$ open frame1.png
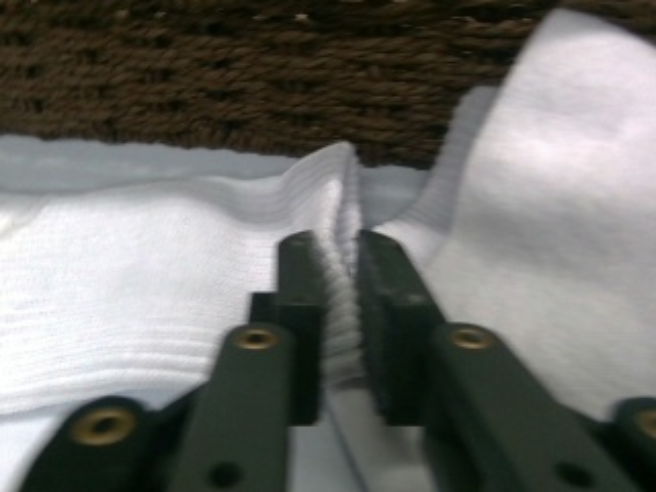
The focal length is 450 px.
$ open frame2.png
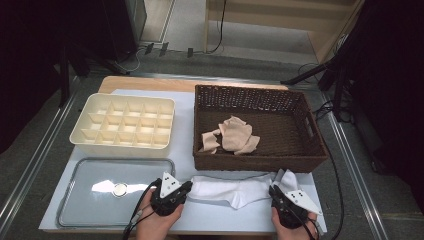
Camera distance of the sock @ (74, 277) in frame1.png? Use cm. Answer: 10.1
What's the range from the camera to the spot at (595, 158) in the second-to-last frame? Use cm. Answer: 9.4
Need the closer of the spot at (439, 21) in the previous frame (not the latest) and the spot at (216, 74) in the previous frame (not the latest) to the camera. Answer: spot at (439, 21) in the previous frame (not the latest)
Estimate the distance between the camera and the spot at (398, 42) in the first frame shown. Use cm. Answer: 12.2
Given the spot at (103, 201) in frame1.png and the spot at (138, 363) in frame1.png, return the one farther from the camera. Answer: spot at (103, 201) in frame1.png
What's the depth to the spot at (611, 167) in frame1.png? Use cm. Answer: 9.4
